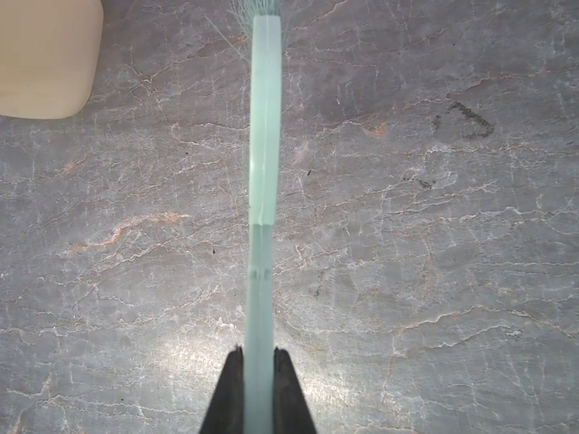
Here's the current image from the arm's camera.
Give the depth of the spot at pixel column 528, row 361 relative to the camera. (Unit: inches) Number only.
11.3
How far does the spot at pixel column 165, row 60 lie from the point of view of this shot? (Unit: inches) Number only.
13.7
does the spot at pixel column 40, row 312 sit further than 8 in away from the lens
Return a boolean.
true
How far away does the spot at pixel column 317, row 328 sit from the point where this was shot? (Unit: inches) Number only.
12.4
